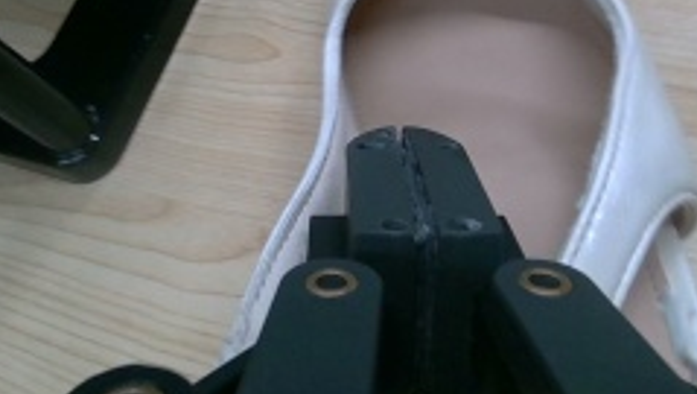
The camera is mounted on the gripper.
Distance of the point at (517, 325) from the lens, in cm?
6.9cm
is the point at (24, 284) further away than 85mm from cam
yes
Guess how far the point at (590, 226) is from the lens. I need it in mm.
134mm
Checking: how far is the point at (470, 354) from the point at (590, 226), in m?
0.062m
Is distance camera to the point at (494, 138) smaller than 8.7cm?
no
